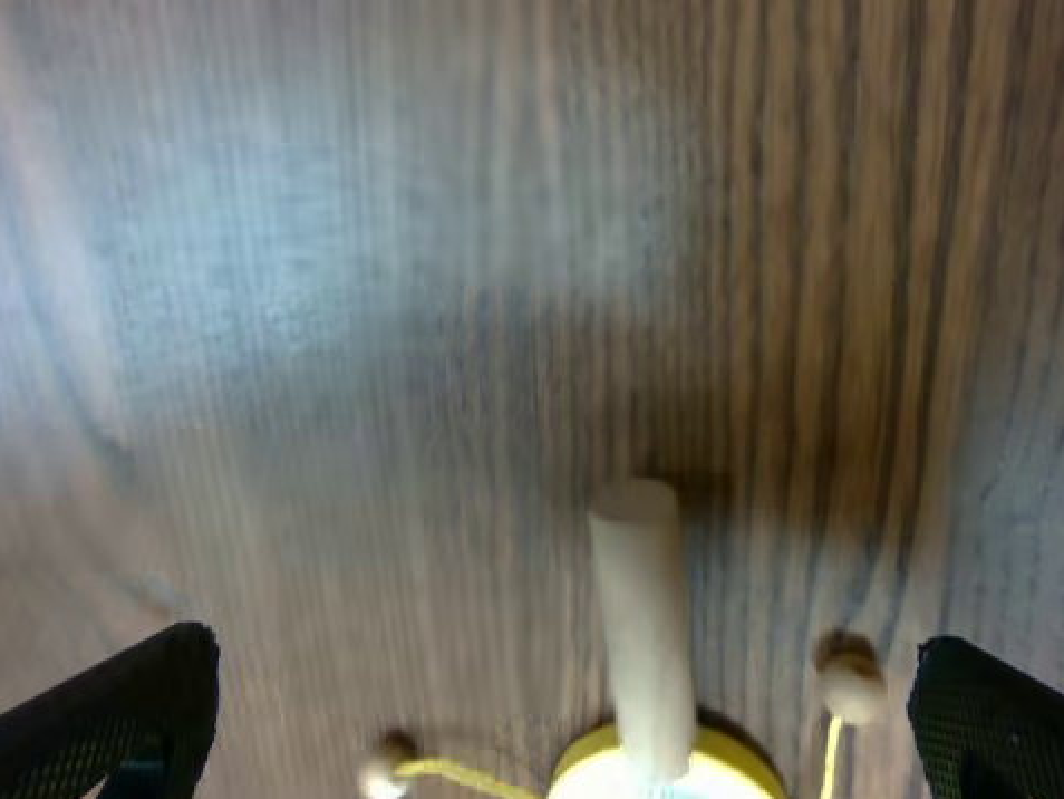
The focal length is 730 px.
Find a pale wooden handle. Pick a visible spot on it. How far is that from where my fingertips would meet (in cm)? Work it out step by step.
Where the fingertips would meet: pixel (562, 661), depth: about 9.5 cm
Pale wooden handle: pixel (639, 550), depth: about 11.9 cm
Ahead = object depth - fingertip depth = 11.9 - 9.5 = 2.4 cm
Right of the fingertips: about 1.2 cm
Down from the fingertips: about -1.0 cm
Total distance = sqrt(ahead^2 + right^2 + down^2) = sqrt(2.4^2 + 1.2^2 + (-1.0)^2) = 2.9 cm
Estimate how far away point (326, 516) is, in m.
0.151
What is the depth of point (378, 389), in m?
0.139
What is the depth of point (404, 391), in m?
0.138
